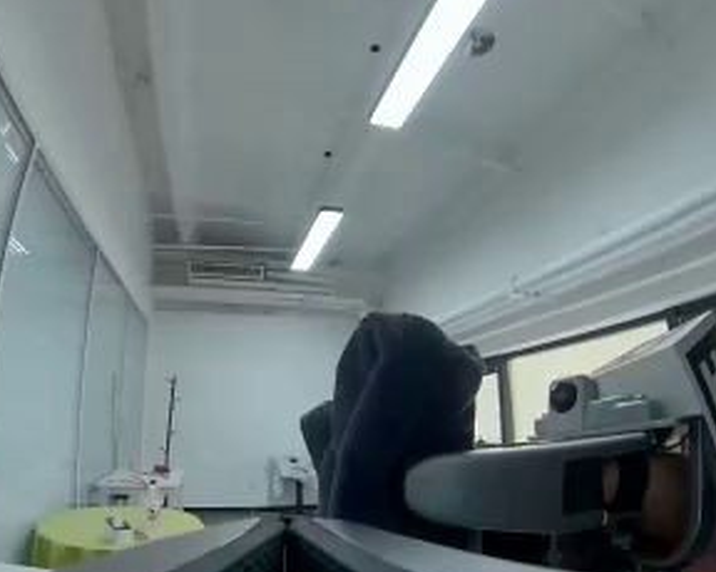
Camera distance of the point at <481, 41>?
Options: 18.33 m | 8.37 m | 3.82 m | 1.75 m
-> 1.75 m
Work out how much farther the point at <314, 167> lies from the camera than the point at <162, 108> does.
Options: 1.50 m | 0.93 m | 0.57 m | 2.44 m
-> 0.93 m
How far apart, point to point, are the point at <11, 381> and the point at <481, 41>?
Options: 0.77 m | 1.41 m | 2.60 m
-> 2.60 m
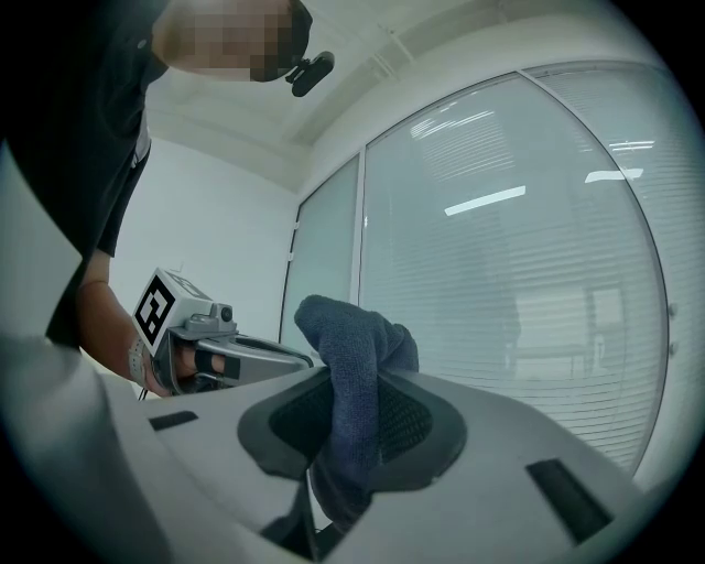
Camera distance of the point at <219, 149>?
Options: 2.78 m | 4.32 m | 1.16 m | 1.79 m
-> 1.16 m
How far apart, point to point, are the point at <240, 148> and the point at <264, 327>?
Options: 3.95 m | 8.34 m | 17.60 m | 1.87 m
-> 1.87 m
